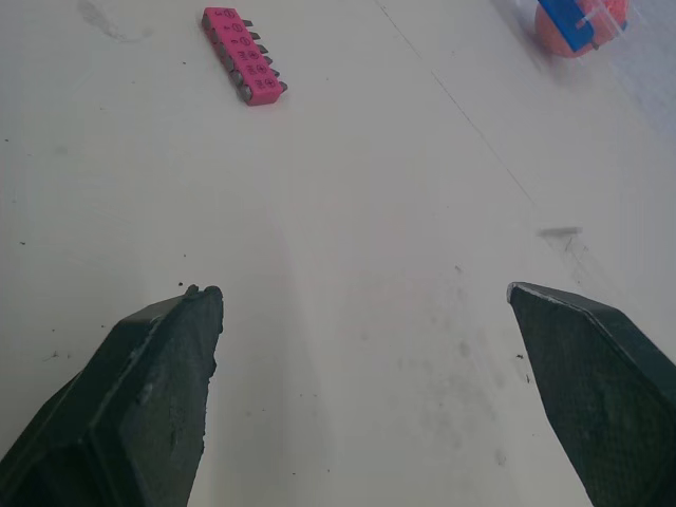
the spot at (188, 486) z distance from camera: 2.9 inches
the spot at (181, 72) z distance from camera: 6.6 inches
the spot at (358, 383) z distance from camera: 6.0 inches
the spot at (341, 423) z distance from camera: 5.6 inches
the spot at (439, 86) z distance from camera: 10.9 inches
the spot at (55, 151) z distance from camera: 5.1 inches
